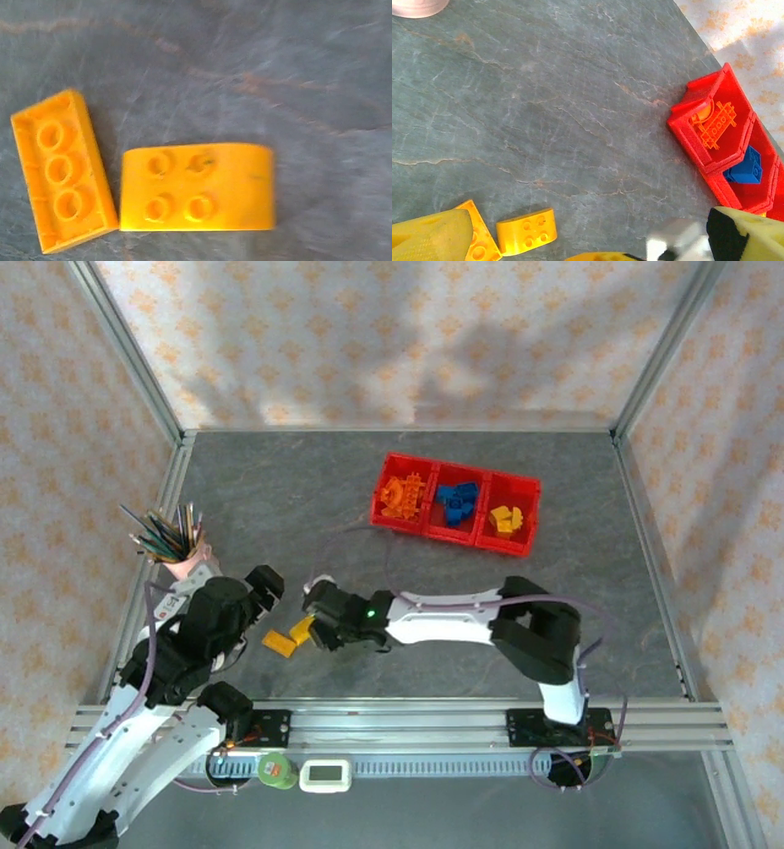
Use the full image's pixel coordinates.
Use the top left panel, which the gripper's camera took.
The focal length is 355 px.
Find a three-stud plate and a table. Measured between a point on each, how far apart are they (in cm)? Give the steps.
Three-stud plate: at (63, 169), depth ≈ 15.5 cm
Table: at (386, 75), depth ≈ 13.9 cm
Difference in the image plane ≈ 14.0 cm
Depth difference = 15.5 − 13.9 = 1.6 cm
Total distance = √(difference in the image plane² + depth difference²) = √(14.0² + 1.6²) = 14.1 cm
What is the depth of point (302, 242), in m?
0.137
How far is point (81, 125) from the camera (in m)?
0.150
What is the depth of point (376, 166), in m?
0.136
